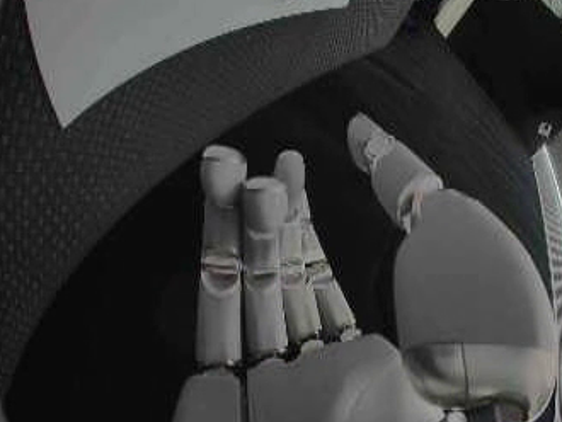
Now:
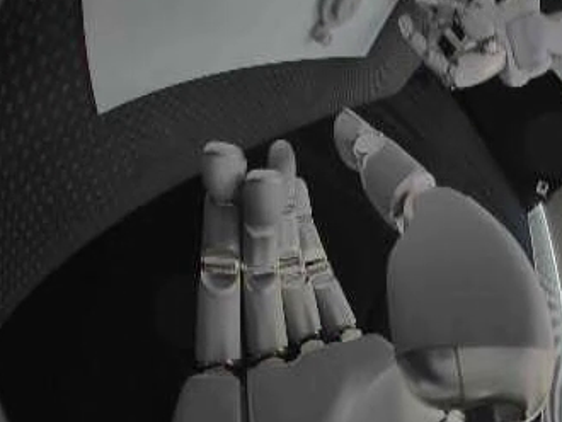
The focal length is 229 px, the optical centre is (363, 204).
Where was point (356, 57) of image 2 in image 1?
[336, 8]
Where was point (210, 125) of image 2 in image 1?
[186, 107]
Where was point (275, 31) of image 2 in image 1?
out of view
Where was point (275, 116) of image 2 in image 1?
[256, 86]
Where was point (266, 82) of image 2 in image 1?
[240, 50]
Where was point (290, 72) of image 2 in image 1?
[265, 35]
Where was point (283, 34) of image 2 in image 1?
out of view
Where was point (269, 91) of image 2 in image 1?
[245, 59]
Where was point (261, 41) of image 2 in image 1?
[226, 6]
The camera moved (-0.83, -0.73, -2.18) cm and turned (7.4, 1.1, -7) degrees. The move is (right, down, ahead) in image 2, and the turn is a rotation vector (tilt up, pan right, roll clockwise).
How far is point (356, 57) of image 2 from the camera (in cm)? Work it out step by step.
Match in image 1: (336, 8)
Lens distortion: too large to triangulate
Estimated depth ≈ 37.1 cm
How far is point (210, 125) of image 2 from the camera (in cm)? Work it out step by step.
Match in image 1: (186, 107)
Lens distortion: too large to triangulate
Estimated depth ≈ 22.2 cm
